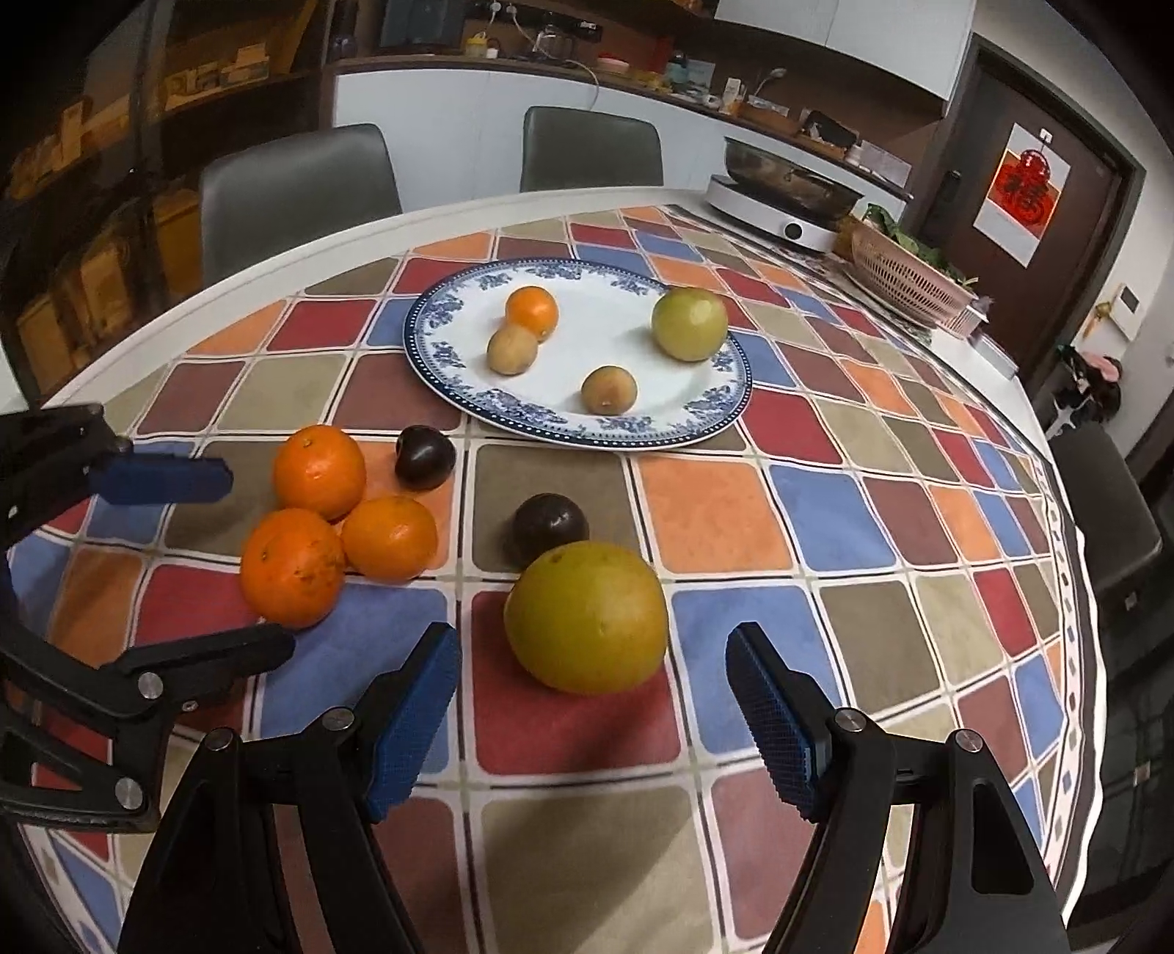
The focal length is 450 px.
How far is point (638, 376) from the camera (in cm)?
25.7
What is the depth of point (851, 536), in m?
0.216
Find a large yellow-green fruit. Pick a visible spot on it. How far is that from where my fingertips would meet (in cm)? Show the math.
Where the fingertips would meet: pixel (598, 630), depth ≈ 12.9 cm
Large yellow-green fruit: pixel (588, 617), depth ≈ 11.6 cm
Forward = object depth - fingertip depth = 11.6 - 12.9 = -1.3 cm
Right of the fingertips ≈ -0.3 cm
Down from the fingertips ≈ -0.7 cm
Total distance = √(forward² + right² + down²) = √((-1.3)² + (-0.3)² + (-0.7)²) = 1.5 cm
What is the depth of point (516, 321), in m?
0.249
